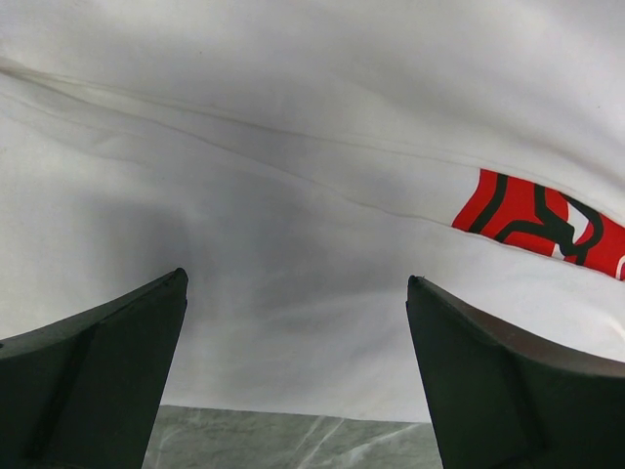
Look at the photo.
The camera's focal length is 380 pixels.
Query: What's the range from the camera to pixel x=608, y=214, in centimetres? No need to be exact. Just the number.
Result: 21
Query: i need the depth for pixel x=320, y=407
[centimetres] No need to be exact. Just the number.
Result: 21
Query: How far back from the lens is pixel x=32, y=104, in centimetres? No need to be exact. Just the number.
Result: 12
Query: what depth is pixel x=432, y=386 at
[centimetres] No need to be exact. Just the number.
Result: 12
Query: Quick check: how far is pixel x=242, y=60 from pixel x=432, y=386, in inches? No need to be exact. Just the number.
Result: 5
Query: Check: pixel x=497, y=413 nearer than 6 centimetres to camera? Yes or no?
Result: no
